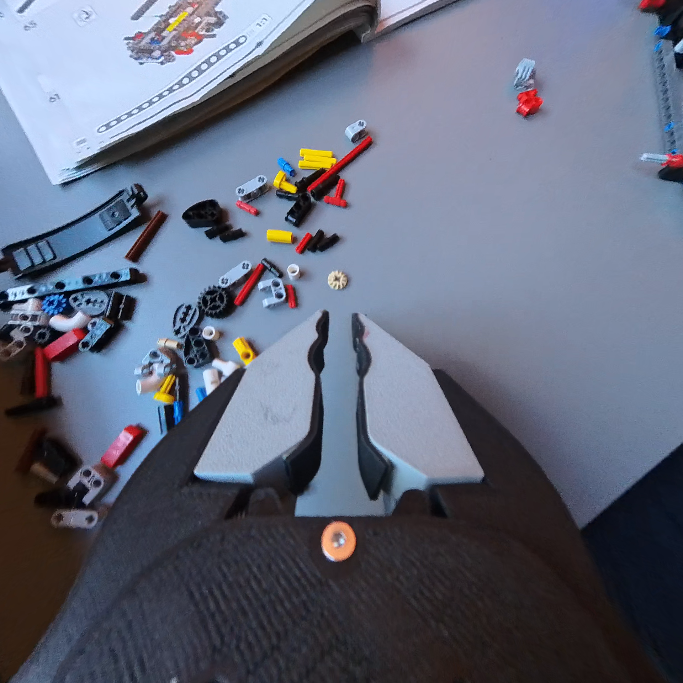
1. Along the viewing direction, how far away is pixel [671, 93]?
approx. 22.2 cm
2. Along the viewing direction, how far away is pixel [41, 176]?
approx. 19.7 cm
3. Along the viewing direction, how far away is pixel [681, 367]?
approx. 18.9 cm
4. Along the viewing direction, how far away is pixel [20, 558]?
approx. 15.2 cm
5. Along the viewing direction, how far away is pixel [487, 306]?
approx. 19.3 cm
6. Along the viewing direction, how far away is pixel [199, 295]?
approx. 18.6 cm
